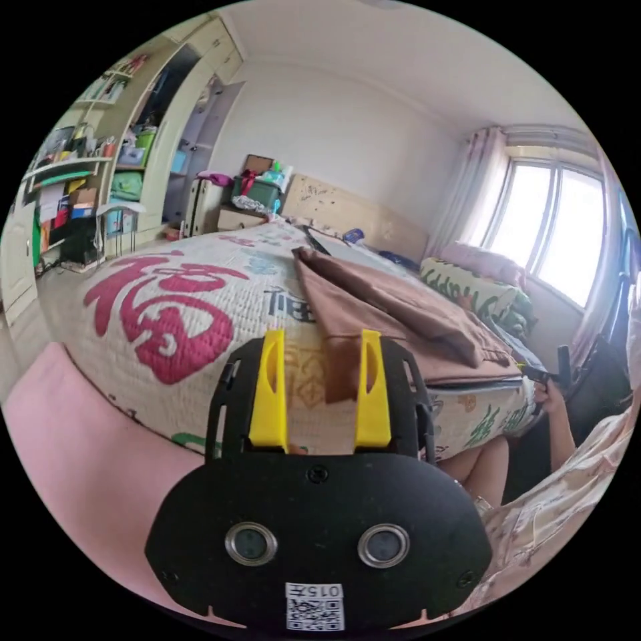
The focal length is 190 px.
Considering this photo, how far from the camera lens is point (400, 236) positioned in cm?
255.0

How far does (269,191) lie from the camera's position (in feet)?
5.886

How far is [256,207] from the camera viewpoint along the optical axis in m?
1.716

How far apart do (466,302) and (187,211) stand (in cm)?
301.1

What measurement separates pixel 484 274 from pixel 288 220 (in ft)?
6.713

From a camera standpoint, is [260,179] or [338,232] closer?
[260,179]

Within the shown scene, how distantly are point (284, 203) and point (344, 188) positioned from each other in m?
0.848

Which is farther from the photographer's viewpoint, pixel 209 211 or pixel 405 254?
pixel 405 254

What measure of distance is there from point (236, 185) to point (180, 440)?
2.508 m

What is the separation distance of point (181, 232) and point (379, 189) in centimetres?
271.5

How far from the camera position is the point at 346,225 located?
2376 millimetres

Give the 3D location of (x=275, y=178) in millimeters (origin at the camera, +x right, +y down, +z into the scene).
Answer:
(-574, -1750, 1766)

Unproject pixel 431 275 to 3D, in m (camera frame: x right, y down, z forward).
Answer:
(1.025, -0.496, 1.595)

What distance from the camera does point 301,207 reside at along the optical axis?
7.143 feet

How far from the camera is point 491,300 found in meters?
0.963

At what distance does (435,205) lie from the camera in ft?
7.635

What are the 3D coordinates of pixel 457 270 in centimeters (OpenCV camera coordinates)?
(115.7, -49.1, 135.4)

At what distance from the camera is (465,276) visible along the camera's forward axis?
48.96 inches

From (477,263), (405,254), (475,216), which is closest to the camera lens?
(477,263)

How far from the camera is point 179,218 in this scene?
1.876 m

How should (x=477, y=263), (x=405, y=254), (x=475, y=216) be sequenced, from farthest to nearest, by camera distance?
(x=405, y=254) > (x=475, y=216) > (x=477, y=263)

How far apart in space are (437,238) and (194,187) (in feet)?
10.604
